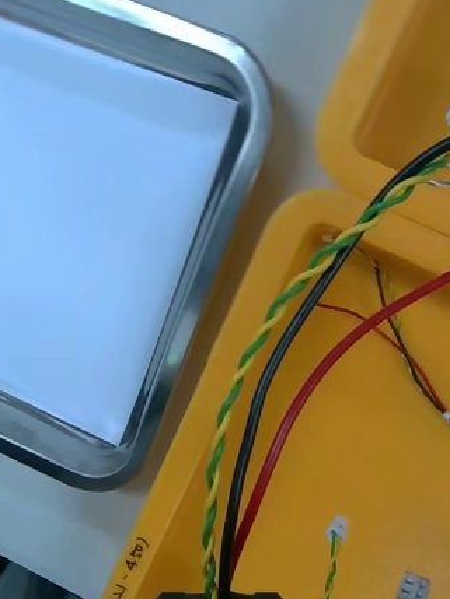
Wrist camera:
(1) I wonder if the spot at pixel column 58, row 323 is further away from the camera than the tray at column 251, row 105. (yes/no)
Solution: Yes
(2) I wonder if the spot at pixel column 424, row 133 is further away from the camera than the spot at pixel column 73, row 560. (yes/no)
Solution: No
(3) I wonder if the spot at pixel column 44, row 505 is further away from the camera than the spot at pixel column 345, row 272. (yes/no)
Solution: Yes
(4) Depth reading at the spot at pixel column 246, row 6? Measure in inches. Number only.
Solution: 11.6
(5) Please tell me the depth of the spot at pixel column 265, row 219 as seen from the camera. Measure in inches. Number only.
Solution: 12.0
